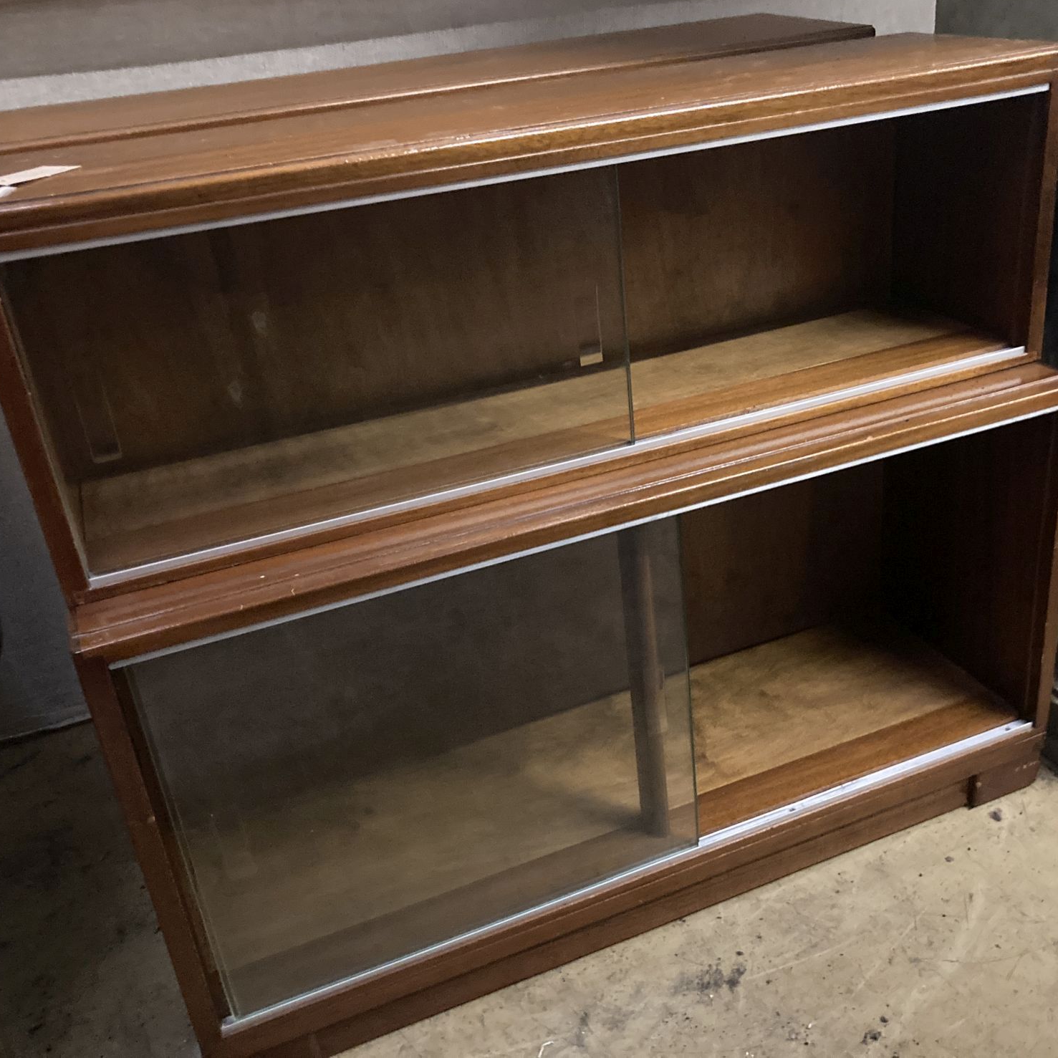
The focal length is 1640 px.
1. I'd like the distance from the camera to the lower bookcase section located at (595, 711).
approximately 1.41 metres
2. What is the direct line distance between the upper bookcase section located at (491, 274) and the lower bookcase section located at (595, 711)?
approximately 0.40 metres
